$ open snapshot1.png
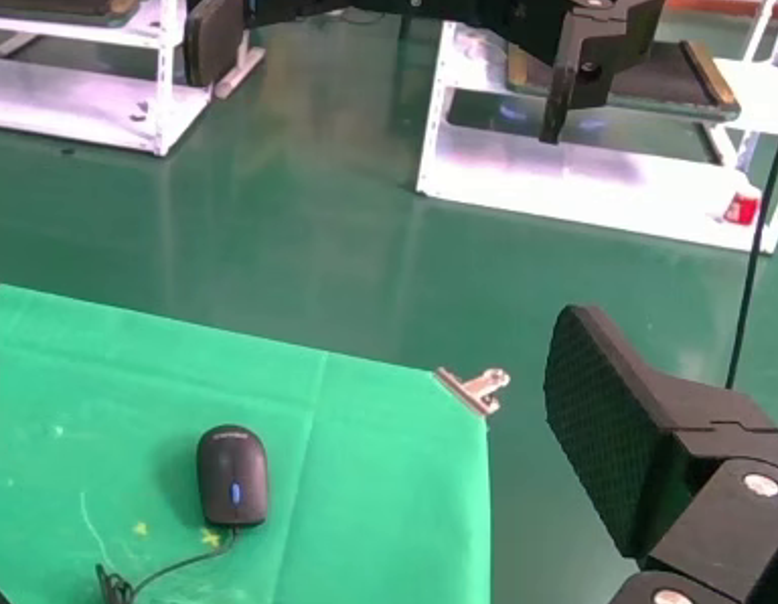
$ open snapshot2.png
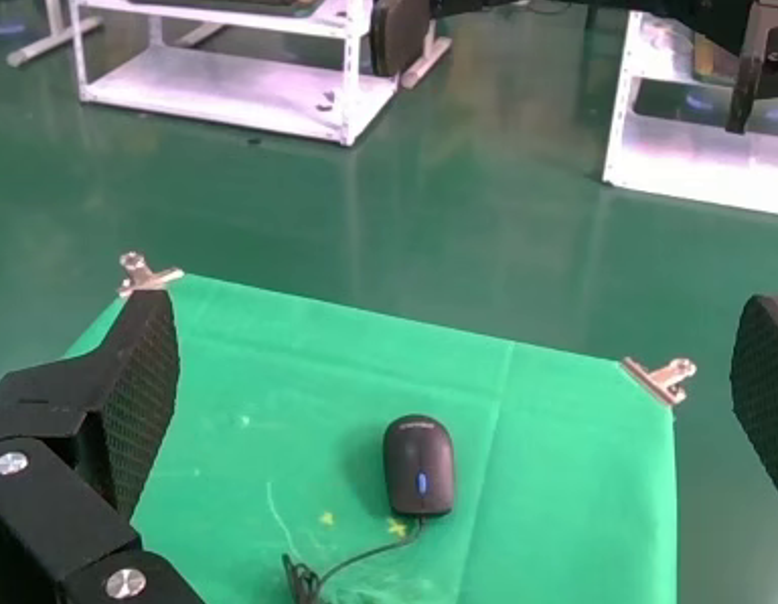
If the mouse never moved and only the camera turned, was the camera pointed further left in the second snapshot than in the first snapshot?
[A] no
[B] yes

B

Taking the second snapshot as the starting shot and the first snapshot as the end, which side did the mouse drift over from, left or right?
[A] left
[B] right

B

